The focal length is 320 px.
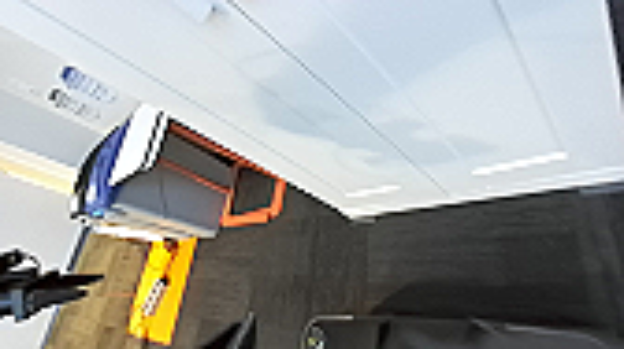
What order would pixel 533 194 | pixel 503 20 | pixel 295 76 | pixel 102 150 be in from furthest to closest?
pixel 102 150 > pixel 533 194 > pixel 295 76 > pixel 503 20

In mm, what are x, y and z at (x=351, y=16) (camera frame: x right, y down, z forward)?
(70, -236, 475)

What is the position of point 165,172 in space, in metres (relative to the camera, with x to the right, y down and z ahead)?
(-0.661, -0.022, 1.552)

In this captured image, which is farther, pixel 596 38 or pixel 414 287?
pixel 414 287

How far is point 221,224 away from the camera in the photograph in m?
1.833

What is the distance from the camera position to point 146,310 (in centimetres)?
182.8

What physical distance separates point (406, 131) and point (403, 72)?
0.620 feet

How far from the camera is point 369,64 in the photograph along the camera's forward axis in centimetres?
55.6

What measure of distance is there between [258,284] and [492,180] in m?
1.076

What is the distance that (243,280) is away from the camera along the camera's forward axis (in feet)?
5.226

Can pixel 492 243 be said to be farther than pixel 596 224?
Yes

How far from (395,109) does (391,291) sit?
0.654m

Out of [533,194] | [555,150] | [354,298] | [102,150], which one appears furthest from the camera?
[102,150]

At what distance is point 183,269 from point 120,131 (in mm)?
855

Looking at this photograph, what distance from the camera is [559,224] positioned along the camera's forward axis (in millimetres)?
820

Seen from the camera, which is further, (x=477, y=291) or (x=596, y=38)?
(x=477, y=291)

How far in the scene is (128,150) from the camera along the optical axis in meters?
1.359

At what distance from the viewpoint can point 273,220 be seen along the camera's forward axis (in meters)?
1.606

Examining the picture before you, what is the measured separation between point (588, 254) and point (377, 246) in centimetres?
57.6

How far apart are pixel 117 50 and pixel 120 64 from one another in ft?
0.134

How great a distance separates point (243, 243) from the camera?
5.605 ft

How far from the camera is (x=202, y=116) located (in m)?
0.771

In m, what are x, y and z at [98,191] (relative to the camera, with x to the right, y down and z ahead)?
(-0.893, 0.061, 1.408)
